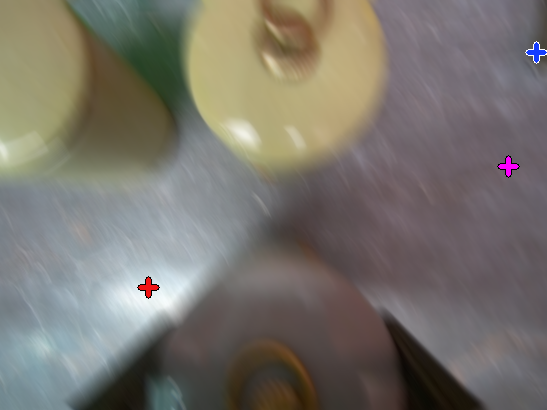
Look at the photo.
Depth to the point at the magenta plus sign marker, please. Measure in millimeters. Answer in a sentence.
I'd say 178 millimetres.
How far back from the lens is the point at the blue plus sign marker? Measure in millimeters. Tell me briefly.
Looks like 174 millimetres.
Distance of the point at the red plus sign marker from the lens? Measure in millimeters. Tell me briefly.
Estimated at 176 millimetres.
